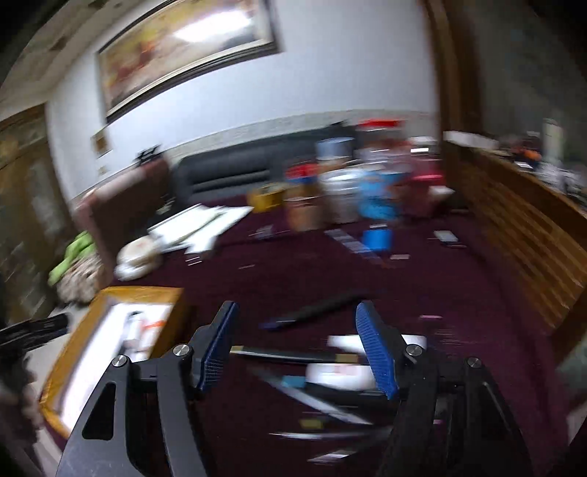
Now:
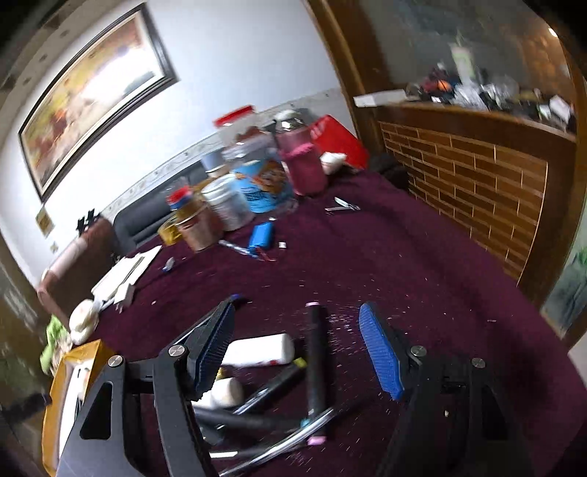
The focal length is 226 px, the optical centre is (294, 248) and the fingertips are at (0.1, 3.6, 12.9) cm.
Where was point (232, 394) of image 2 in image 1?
[371, 381]
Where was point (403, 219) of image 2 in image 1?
[494, 272]
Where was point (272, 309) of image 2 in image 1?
[391, 312]
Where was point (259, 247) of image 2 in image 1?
[380, 251]
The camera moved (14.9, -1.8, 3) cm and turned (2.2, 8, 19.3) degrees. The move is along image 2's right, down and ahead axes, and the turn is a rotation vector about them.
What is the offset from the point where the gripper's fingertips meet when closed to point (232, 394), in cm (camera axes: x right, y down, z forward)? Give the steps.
In image 1: (371, 381)
Lens distortion: too large to triangulate
Depth by eye ~ 16.9 cm
Right of the camera ~ -5.7 cm
Down from the camera ~ 13.4 cm
From the fingertips = (right, down, depth) - fingertips = (-5.7, 13.4, 16.9) - (0.1, 3.6, 12.9) = (-5.8, 9.8, 4.0) cm
Between the fingers? no
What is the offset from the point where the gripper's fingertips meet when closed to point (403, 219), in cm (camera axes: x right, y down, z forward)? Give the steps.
In image 1: (494, 272)
Lens distortion: too large to triangulate
Depth by eye ~ 29.9 cm
Right of the camera ~ 15.8 cm
Down from the camera ~ -4.1 cm
From the fingertips = (right, down, depth) - fingertips = (15.8, -4.1, 29.9) - (0.1, 3.6, 12.9) = (15.7, -7.7, 17.0) cm
Between the fingers? no
